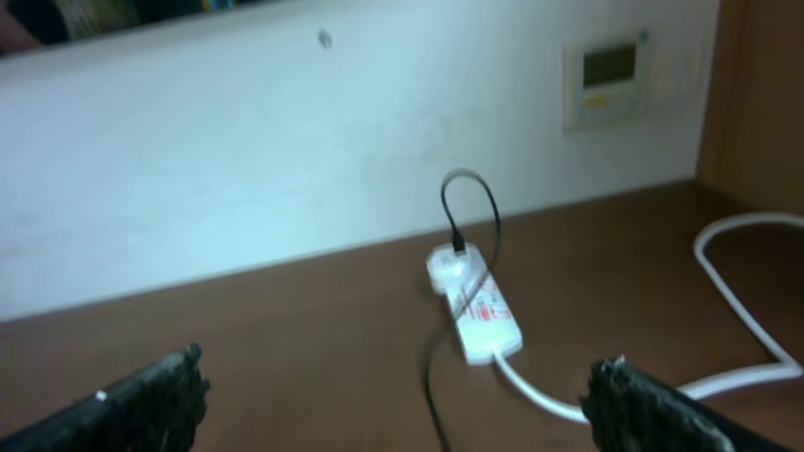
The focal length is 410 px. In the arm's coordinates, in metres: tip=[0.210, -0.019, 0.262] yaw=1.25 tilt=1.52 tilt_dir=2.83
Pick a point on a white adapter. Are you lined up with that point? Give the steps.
White adapter: pixel (490, 333)
Spot straight below the gripper: below the picture
Gap right in the picture: about 0.052 m
Gap up in the picture: about 0.268 m
Picture right, in the arm's axes = (cos(yaw), sin(yaw)) = (cos(1.25), sin(1.25)) = (0.315, 0.949)
Picture up, in the arm's axes = (-sin(yaw), cos(yaw)) = (-0.949, 0.315)
Move = gap right * picture right + gap up * picture up = 0.052 * (0.315, 0.949) + 0.268 * (-0.949, 0.315) = (-0.238, 0.134) m
Goal = tip + move = (0.210, -0.019) + (-0.238, 0.134) = (-0.028, 0.115) m
Distance to move = sqrt((-0.238)^2 + 0.134^2) = 0.273 m
Lined up (within 0.02 m)? 0.273 >= 0.02, so no
